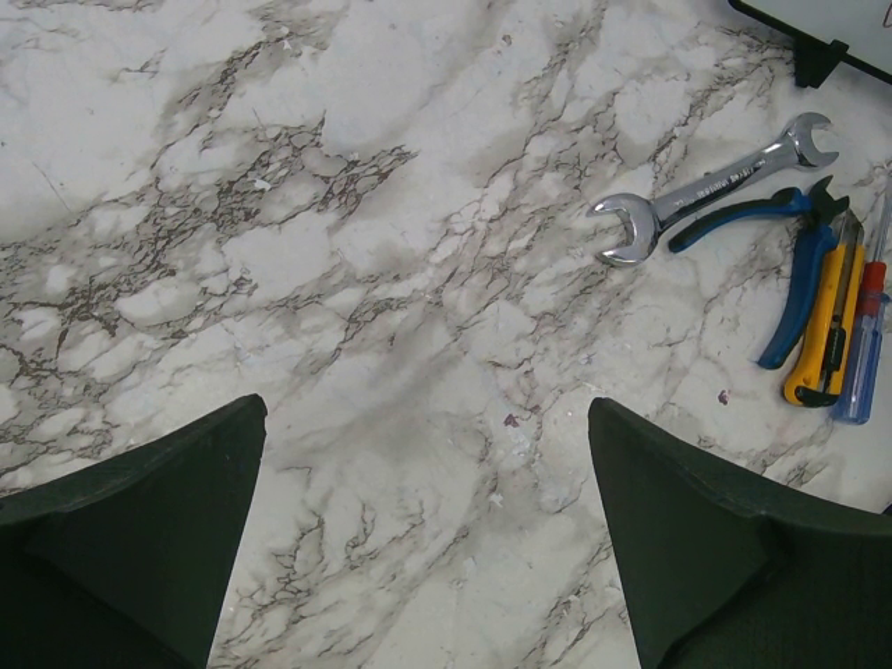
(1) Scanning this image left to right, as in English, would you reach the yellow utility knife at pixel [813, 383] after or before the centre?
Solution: After.
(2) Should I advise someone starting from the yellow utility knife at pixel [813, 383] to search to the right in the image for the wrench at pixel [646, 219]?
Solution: No.
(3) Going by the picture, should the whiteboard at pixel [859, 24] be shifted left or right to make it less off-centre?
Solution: Left.
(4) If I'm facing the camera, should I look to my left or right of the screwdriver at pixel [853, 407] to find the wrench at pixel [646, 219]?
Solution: Right.
